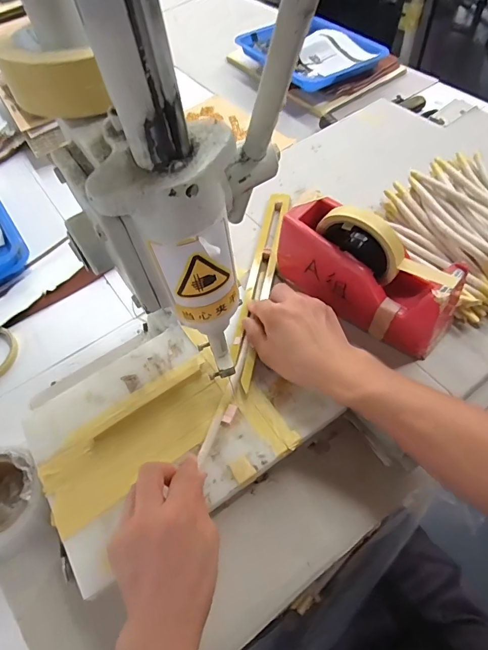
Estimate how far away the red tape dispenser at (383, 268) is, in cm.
42.8
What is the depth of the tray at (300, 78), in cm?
85.0
